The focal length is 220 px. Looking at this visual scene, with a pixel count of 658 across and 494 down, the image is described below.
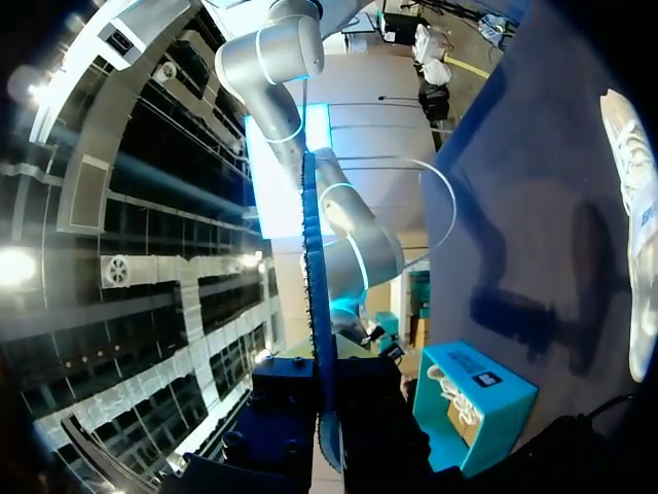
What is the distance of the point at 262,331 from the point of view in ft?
22.736

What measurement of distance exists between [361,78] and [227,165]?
4860 mm

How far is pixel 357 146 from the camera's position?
200.9 cm

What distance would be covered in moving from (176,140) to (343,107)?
4132 mm

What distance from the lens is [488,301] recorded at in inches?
16.65

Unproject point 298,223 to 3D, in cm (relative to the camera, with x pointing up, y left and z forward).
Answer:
(22.5, 22.2, 170.6)

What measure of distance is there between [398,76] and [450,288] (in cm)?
249.7

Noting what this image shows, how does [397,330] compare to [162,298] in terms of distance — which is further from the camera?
[162,298]

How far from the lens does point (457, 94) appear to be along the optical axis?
1.330 metres

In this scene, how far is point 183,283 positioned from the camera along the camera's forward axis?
4232 mm

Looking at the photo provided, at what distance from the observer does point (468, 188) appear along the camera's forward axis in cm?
50.3

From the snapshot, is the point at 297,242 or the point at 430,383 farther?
the point at 297,242

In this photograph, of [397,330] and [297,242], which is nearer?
[397,330]

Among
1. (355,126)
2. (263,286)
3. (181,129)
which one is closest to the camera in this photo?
(355,126)

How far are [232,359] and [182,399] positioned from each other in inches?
84.16

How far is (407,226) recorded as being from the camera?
6.798ft

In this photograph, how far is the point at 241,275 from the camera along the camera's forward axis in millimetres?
6210

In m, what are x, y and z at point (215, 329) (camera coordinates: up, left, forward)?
(-2.051, 2.946, 4.965)

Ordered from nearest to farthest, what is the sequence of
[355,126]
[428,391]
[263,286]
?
[428,391], [355,126], [263,286]

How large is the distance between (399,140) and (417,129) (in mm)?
269

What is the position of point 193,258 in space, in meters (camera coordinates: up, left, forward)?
(-0.158, 3.216, 4.568)

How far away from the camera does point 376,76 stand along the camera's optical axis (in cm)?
185.3

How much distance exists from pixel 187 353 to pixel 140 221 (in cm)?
312.9
